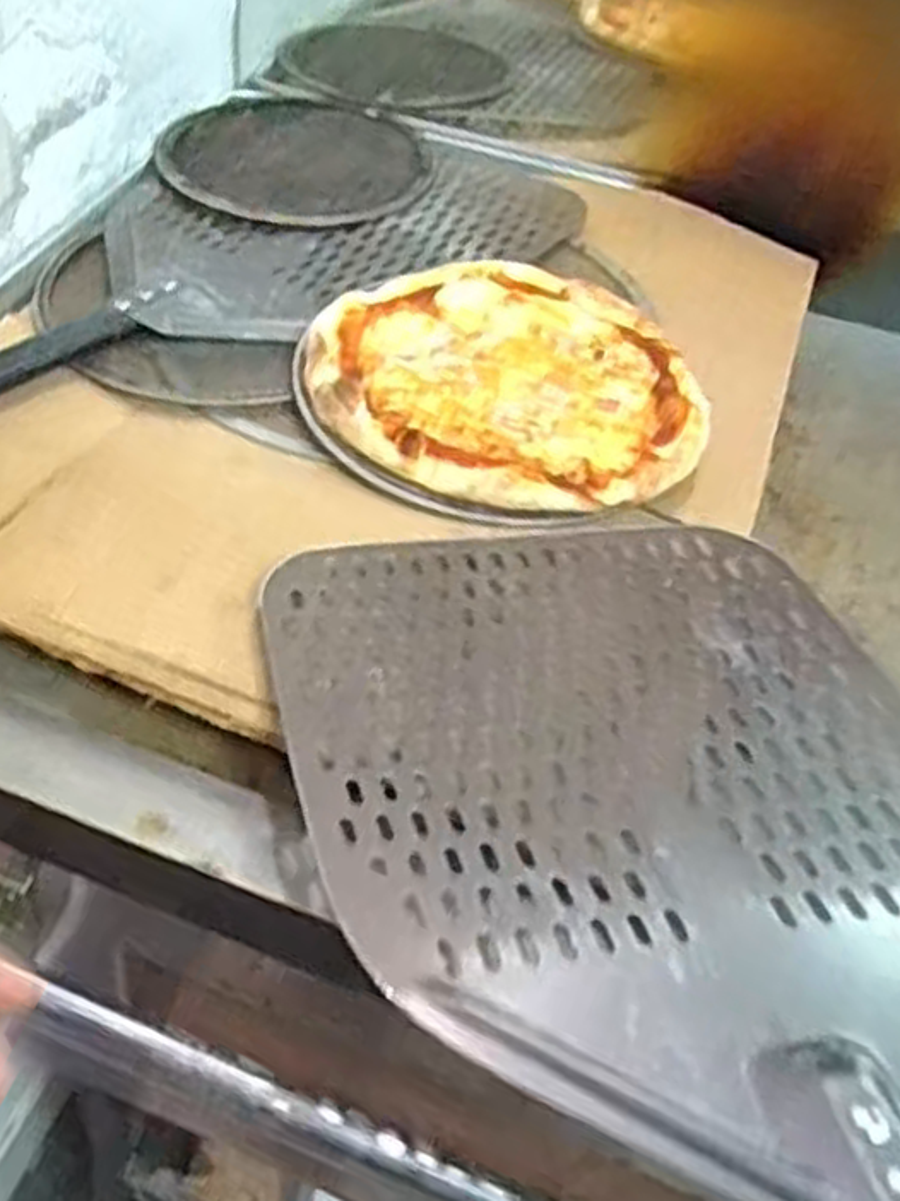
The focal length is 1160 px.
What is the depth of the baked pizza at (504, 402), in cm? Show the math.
Opposite edges: (305, 333), (710, 434)
Real span ≈ 25.6 cm
Apparent span = √((710 − 305)² + (434 − 333)²) = 417 px
Distance = focal length × real span ÷ apparent span = 1160 × 25.6 ÷ 417 = 71.2 cm
